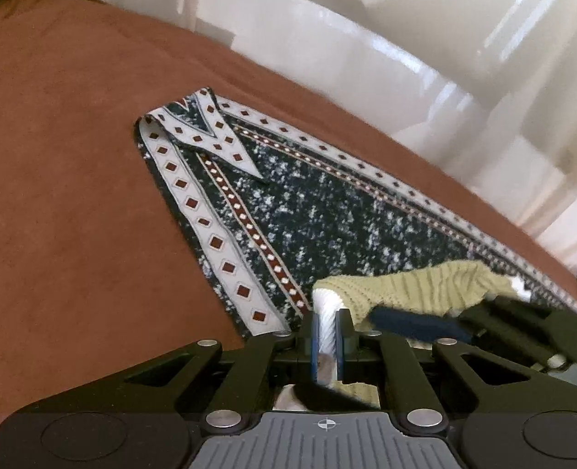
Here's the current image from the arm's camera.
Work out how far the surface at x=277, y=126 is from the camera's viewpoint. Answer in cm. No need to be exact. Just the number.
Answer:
35
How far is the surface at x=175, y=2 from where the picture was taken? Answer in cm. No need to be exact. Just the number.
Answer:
40
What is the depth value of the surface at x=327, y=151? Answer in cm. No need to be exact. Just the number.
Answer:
35
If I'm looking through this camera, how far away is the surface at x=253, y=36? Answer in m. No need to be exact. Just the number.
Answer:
0.42
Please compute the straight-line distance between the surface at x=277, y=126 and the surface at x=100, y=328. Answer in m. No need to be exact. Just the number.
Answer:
0.26
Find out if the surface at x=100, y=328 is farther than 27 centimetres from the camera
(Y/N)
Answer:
N
